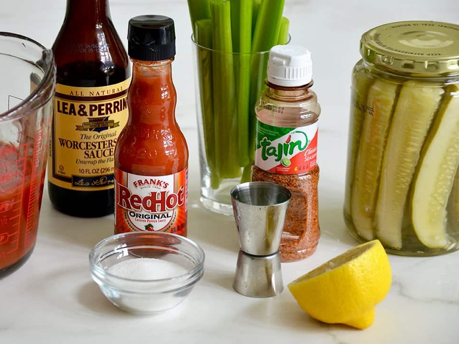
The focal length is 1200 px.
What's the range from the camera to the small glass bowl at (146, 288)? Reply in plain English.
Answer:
The picture puts the small glass bowl at (146, 288) at a depth of 758 mm.
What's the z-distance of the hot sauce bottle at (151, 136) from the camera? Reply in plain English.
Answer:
The depth at the hot sauce bottle at (151, 136) is 813 mm.
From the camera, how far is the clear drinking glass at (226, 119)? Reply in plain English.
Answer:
In camera coordinates, the clear drinking glass at (226, 119) has a depth of 884 mm.
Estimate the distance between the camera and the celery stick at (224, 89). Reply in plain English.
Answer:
The estimated depth of the celery stick at (224, 89) from the camera is 874 mm.
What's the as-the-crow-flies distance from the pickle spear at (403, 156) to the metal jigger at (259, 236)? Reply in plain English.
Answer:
The distance of the pickle spear at (403, 156) from the metal jigger at (259, 236) is about 120 mm.
